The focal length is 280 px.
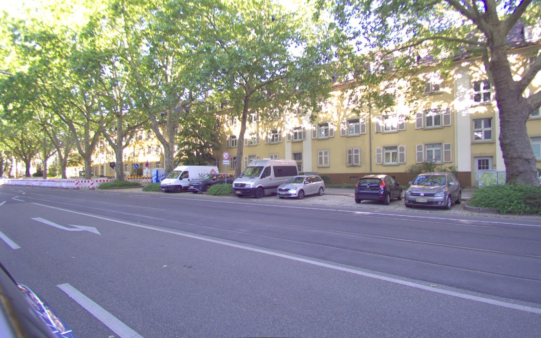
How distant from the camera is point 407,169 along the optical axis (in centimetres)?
2503

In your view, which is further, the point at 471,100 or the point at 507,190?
the point at 471,100

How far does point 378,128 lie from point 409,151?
3470mm

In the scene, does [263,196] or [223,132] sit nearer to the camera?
[263,196]

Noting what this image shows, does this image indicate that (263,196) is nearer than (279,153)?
Yes

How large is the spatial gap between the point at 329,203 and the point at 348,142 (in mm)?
14559

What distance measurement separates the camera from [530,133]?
11.6 m

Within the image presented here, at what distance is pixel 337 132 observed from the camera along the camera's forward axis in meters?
29.3

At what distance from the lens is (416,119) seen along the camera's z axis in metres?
24.6

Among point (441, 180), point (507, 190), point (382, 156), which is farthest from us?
point (382, 156)

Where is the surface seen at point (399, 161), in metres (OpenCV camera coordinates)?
(12.03, -0.61, 25.40)

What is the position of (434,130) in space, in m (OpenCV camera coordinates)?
(14.23, -3.07, 23.78)

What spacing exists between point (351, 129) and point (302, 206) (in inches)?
689

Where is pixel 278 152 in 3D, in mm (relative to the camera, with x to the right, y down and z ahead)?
(1462, -1862, 33961)

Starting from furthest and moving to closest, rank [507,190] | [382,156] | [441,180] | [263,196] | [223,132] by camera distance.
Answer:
[223,132], [382,156], [263,196], [441,180], [507,190]

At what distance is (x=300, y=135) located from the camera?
107 feet

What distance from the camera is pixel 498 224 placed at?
757 cm

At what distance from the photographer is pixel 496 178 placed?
14014 mm

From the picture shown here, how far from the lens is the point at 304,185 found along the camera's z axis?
17810 mm

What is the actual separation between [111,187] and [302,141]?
74.2 feet

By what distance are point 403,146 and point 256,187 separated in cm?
1506

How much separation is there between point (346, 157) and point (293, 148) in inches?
253

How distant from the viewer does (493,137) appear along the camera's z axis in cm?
2129
